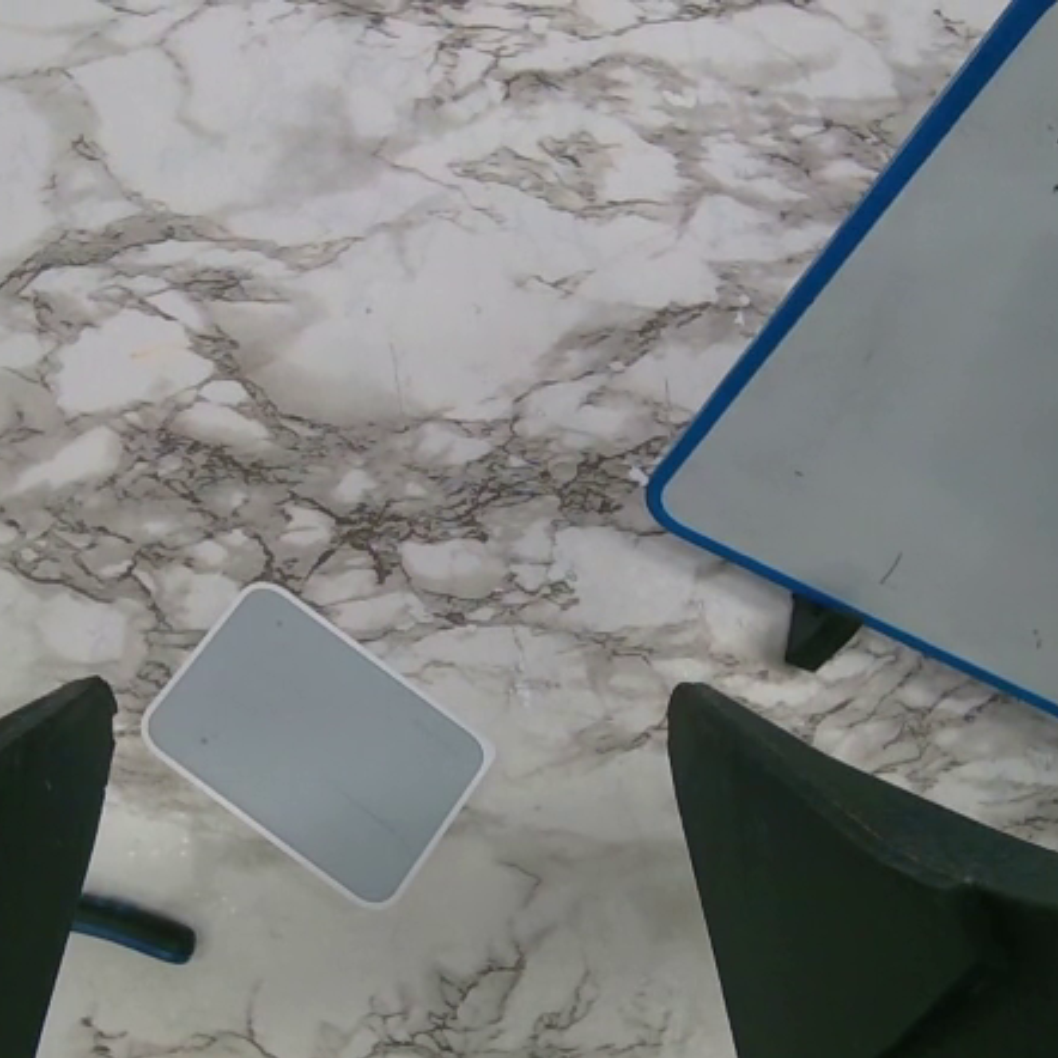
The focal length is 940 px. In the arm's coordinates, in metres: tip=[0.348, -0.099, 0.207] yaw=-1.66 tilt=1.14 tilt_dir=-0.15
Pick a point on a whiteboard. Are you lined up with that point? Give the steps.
Whiteboard: pixel (941, 448)
Spot straight below the gripper: (349, 775)
Error right in the image ≈ 0.170 m
Error up in the image ≈ 0.089 m
Image right, in the arm's axes = (cos(yaw), sin(yaw)) = (cos(-1.66), sin(-1.66)) = (-0.089, -0.996)
Image up, in the arm's axes = (-sin(yaw), cos(yaw)) = (0.996, -0.089)
Move = error right * image right + error up * image up = 0.170 * (-0.089, -0.996) + 0.089 * (0.996, -0.089) = (0.074, -0.177) m
Target = tip + move = (0.348, -0.099) + (0.074, -0.177) = (0.422, -0.276) m
Distance to move = sqrt(0.074^2 + (-0.177)^2) = 0.192 m
Lined up (within 0.02 m)? 0.192 >= 0.02, so no
